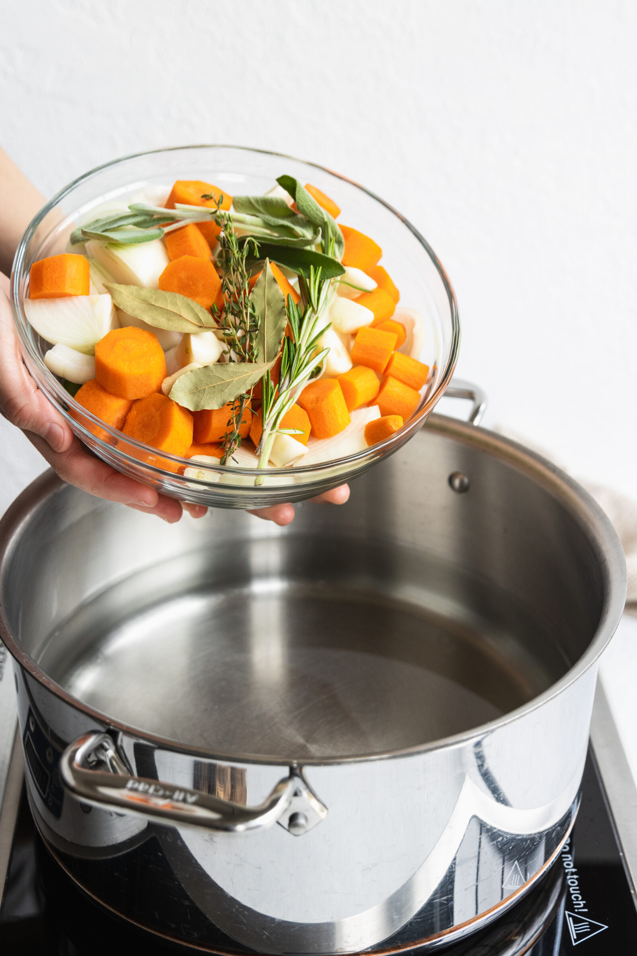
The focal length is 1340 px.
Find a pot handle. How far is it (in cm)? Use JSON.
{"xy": [180, 799], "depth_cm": 57.1}
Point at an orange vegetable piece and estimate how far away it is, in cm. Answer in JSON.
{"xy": [130, 362], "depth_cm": 68.4}
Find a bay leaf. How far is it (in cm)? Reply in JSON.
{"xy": [161, 308], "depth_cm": 69.3}
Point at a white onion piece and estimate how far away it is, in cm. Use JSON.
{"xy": [73, 319], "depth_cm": 70.4}
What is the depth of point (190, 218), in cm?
73.7
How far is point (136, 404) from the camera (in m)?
0.699
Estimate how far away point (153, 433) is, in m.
0.685
